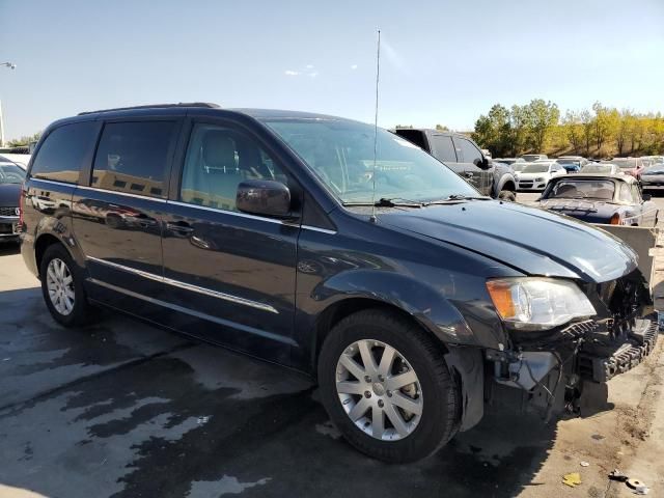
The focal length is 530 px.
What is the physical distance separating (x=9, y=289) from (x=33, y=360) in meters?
2.66

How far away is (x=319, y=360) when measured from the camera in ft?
9.84

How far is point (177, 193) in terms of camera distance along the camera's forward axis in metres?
3.63

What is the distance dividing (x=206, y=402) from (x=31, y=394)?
1.23 metres

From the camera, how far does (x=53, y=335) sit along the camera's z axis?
480cm

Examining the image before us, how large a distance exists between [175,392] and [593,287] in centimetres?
272

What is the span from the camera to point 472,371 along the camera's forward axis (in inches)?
98.3

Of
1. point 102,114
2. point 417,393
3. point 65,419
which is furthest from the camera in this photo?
point 102,114

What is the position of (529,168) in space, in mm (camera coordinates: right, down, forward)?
(9504, -3866, 25469)

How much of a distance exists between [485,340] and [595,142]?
76275 mm

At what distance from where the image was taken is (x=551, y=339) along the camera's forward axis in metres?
2.42

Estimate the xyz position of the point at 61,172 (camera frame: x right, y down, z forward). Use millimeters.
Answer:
(-2428, -685, 4758)

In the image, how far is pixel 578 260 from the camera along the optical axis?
8.86ft

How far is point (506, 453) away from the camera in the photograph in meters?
2.94

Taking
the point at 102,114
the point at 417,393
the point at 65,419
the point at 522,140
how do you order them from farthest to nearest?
1. the point at 522,140
2. the point at 102,114
3. the point at 65,419
4. the point at 417,393

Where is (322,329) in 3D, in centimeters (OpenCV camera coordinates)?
(-6, 46, 302)

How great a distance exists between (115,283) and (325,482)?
8.10 ft

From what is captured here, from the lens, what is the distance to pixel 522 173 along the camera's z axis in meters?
24.7

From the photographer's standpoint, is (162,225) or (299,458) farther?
(162,225)

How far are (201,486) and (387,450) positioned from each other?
95 centimetres

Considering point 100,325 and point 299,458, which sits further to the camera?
point 100,325

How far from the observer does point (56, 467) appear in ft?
9.07
